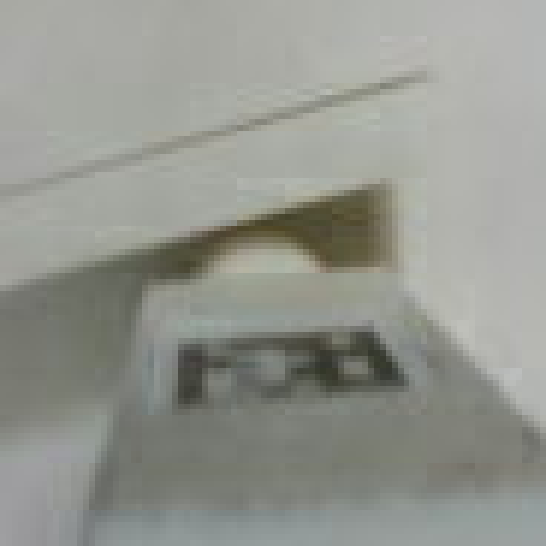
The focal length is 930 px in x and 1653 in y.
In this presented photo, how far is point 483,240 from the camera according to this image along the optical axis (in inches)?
4.70

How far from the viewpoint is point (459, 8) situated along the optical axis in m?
0.117

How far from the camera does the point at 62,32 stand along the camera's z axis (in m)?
0.115

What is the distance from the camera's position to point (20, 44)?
11.5 centimetres

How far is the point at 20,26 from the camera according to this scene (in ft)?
0.376

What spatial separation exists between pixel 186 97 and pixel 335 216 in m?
0.022

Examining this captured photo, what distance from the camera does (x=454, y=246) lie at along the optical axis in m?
0.119

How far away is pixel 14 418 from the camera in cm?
14.5

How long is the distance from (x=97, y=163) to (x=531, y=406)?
5.8 centimetres

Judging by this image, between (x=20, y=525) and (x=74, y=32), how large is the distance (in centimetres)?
5.2

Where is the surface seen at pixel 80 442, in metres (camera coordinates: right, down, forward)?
(-0.030, 0.015, 0.146)

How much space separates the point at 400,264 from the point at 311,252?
1.2 cm

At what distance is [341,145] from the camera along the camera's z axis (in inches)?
4.63

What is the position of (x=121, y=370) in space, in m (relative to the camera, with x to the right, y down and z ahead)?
(-0.024, 0.009, 0.145)

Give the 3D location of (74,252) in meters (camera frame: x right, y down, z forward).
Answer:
(-0.025, -0.001, 0.117)

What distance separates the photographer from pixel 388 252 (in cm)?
12.0

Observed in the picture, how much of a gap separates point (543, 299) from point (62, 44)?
0.063 metres
